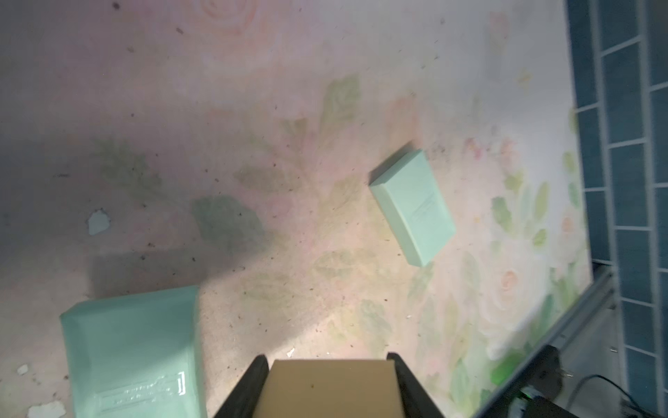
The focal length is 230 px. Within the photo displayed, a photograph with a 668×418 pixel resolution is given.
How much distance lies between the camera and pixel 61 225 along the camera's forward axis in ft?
0.377

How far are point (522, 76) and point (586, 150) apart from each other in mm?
195

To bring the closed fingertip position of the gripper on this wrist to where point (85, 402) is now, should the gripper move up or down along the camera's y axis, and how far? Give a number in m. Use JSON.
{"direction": "down", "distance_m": 0.021}

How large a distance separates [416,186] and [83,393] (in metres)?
0.219

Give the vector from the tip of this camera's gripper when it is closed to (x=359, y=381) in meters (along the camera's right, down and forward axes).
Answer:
(0.011, -0.002, -0.019)

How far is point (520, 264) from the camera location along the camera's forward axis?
0.288 metres

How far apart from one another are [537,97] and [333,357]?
365 millimetres

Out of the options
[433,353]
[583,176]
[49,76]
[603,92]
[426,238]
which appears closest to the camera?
[49,76]

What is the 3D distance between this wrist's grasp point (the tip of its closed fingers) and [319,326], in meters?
0.084

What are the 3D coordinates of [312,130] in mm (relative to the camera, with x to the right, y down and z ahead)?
(-10, -62, 166)

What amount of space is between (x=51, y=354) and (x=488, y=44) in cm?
40.5

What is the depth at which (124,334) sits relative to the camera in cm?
10.7

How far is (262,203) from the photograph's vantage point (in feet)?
0.506

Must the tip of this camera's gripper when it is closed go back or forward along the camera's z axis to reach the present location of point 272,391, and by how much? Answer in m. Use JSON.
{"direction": "back", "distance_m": 0.022}

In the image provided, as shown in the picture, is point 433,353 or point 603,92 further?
point 603,92

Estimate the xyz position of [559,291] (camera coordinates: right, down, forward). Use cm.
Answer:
(33.8, 9.1, 33.7)

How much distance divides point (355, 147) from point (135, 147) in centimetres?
13.7

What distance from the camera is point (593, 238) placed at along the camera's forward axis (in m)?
0.385

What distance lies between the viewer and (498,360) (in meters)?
0.280

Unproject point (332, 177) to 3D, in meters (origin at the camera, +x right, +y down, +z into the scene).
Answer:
(0.005, -0.032, 0.175)

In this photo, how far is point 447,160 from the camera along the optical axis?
0.738ft

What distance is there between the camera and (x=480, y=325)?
0.852 feet

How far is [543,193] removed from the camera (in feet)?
0.995

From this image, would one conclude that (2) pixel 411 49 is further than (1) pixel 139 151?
Yes

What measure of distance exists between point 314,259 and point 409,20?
0.665 feet

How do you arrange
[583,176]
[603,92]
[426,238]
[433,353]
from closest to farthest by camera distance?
[426,238]
[433,353]
[603,92]
[583,176]

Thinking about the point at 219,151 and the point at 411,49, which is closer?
the point at 219,151
